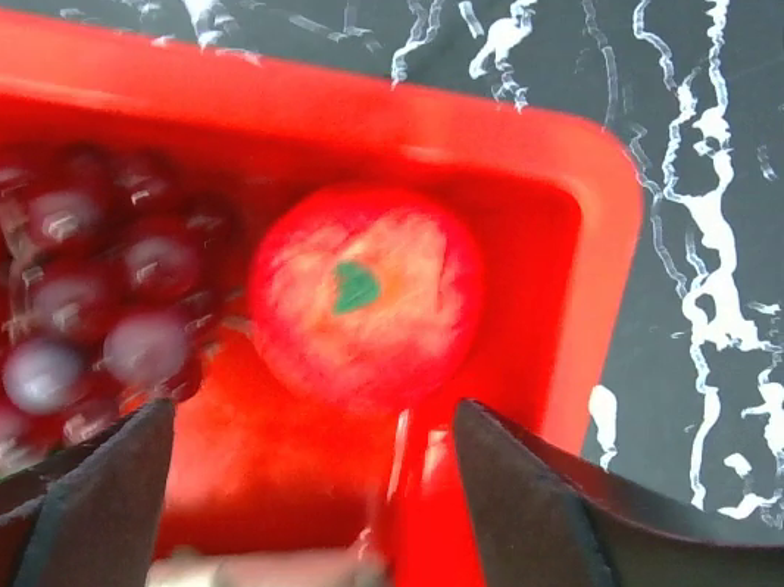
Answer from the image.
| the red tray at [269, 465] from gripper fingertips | 5.9 cm |
